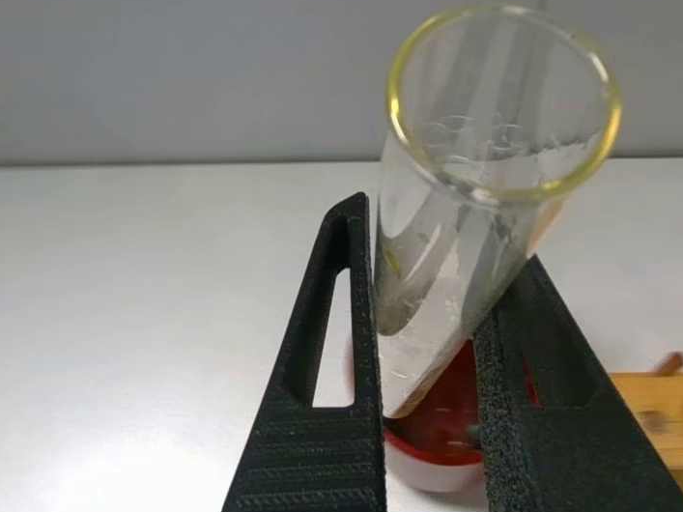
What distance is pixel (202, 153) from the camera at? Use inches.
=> 17.1 inches
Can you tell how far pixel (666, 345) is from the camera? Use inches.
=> 13.6 inches
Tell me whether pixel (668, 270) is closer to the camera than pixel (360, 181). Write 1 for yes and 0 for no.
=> 1
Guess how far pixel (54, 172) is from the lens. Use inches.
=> 17.8 inches
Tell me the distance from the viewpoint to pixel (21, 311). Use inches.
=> 15.6 inches
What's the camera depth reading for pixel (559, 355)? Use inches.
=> 3.5 inches
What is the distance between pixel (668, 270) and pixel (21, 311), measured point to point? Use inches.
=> 15.7 inches
